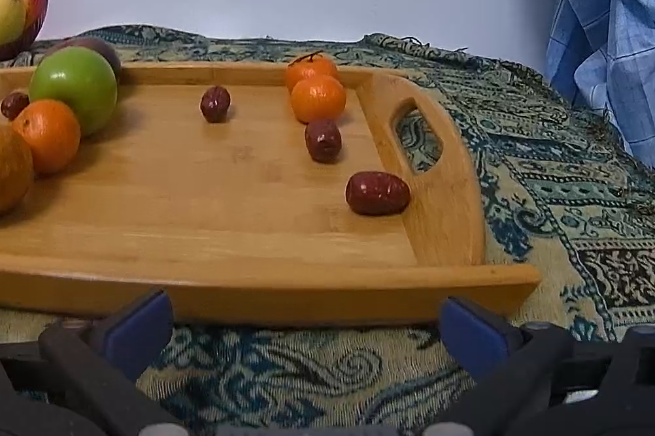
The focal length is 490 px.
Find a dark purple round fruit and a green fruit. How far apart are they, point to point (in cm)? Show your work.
Dark purple round fruit: at (322, 136), depth ≈ 27.2 cm
Green fruit: at (76, 76), depth ≈ 26.1 cm
Gap across the image ≈ 15.0 cm
Depth gap = 27.2 − 26.1 = 1.1 cm
Distance = √(gap across the image² + depth gap²) = √(15.0² + 1.1²) = 15.0 cm
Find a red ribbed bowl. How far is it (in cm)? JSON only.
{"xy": [10, 50], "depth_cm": 47.0}
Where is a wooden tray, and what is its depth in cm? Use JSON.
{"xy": [224, 215], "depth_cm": 23.0}
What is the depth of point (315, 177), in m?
0.265
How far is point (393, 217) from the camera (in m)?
0.236
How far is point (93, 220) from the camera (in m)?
0.218
